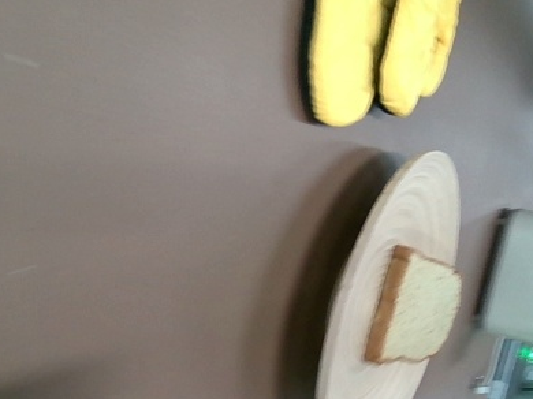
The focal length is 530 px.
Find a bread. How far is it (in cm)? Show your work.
Position in the image: (420, 297)
Edge pixels: (402, 360), (431, 259)
Span in the image = √((431 - 402)² + (360 - 259)²) = 105 px
Real span ≈ 9.5 cm
Distance from the camera = focal length × real span / span in the image = 530 × 9.5 / 105 = 48.0 cm
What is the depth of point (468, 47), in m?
0.568
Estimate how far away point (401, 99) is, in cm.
36.6
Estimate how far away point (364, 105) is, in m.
0.347
